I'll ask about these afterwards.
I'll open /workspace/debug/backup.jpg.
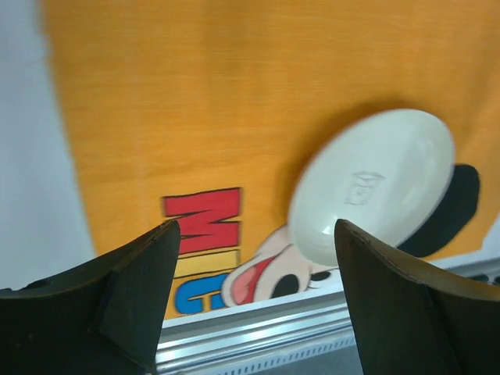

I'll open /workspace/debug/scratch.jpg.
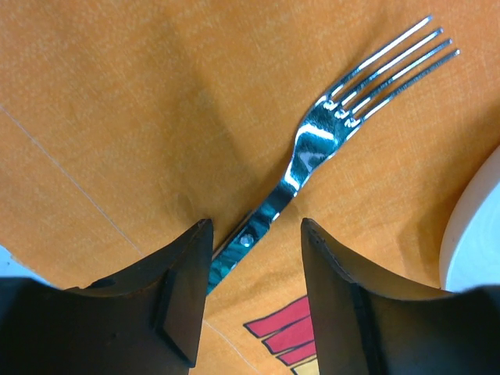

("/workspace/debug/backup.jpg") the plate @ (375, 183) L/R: Right
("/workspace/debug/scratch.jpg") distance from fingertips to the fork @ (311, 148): 5 centimetres
